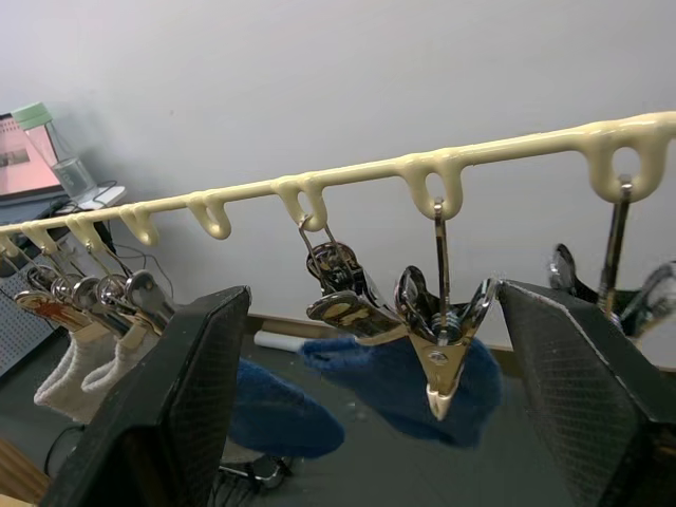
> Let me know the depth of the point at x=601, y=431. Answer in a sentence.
That's 6.6 cm.
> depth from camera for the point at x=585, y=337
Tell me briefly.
Estimated at 7.1 cm.
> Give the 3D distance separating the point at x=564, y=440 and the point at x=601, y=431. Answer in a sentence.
It comes to 1.1 cm.
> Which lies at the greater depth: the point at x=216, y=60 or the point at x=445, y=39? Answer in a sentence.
The more distant is the point at x=216, y=60.
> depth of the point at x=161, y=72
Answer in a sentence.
I'd say 87.4 cm.
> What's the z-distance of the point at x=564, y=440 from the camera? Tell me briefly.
7.6 cm.
